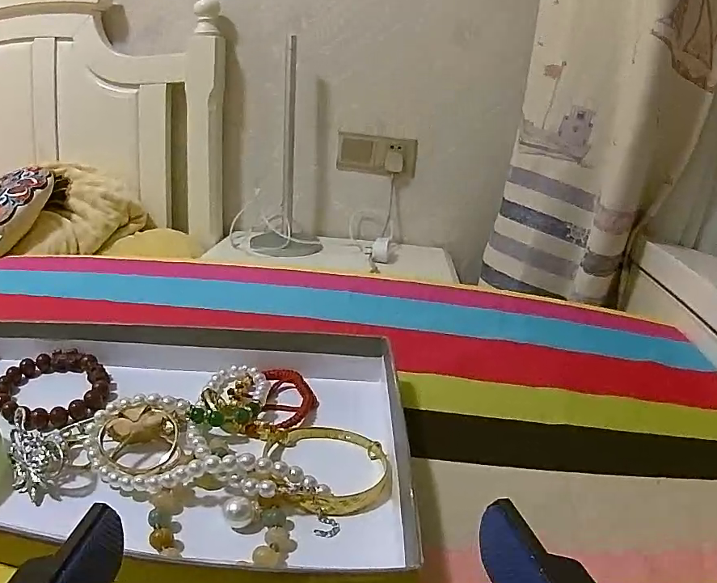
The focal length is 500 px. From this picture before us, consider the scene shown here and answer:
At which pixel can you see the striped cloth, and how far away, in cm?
(582, 491), 23.2 cm

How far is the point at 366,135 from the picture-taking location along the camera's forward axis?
109.9 cm

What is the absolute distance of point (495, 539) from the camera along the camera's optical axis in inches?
3.92

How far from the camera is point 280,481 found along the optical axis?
203mm

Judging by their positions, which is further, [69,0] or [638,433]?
[69,0]

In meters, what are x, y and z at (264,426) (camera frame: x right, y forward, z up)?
(-0.047, 0.243, -0.068)

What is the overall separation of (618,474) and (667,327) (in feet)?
1.01

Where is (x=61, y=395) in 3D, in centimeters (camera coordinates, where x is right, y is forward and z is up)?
(-18.0, 26.0, -5.8)

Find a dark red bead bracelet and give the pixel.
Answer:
[50,381]

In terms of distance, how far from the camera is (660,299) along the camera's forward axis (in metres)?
0.54

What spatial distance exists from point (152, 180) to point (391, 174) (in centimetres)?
56.3

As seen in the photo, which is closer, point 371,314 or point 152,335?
point 152,335

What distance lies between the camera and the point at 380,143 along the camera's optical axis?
3.615 feet

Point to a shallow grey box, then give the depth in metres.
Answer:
(400, 427), 0.223 metres

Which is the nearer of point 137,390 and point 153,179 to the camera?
point 137,390

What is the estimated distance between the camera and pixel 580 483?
0.24 metres

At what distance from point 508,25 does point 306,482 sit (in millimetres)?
1105

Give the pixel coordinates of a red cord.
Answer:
[291, 395]

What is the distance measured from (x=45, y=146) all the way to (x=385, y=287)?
111.5 centimetres

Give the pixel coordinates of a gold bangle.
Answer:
(341,475)

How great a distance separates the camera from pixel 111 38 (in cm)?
103.5

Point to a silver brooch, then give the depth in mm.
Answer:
[37,458], 195 mm

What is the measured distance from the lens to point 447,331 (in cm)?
39.7
